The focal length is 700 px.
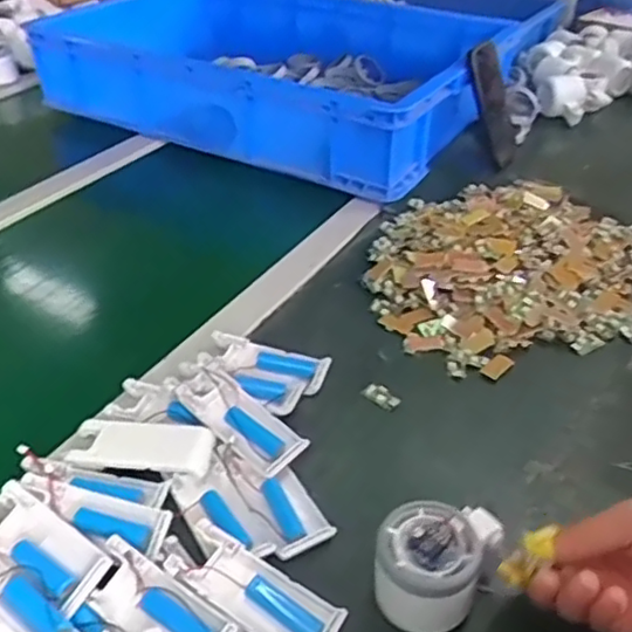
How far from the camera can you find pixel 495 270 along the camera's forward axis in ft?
2.158

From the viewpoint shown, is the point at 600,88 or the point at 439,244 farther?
the point at 600,88

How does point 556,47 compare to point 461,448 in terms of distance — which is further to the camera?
point 556,47

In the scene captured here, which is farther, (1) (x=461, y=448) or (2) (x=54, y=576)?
(1) (x=461, y=448)

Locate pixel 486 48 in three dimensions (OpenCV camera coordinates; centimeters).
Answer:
(19.7, -30.9, 79.6)

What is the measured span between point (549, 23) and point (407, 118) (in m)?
0.613

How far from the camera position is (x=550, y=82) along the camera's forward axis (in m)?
1.003

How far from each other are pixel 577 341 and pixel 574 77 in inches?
22.58

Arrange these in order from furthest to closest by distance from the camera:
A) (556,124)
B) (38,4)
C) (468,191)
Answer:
1. (38,4)
2. (556,124)
3. (468,191)

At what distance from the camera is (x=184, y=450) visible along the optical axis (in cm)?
49.7

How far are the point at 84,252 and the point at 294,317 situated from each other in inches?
21.42

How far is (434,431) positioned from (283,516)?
5.42 inches

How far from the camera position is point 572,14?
131.2 cm

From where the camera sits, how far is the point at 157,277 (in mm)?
1057

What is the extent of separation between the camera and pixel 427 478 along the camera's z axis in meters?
0.492

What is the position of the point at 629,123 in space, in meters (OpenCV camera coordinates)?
(0.475, -0.292, 1.042)

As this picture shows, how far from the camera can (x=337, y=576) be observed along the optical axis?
42.9 centimetres

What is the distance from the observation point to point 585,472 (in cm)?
49.7

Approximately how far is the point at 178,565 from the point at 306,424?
0.154m

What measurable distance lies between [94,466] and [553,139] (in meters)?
0.771

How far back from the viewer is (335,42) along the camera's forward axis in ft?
3.589

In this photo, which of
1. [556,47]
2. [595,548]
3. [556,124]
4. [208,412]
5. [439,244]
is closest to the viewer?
[595,548]

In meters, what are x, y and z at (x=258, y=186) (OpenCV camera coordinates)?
(-0.074, -0.165, 0.886)
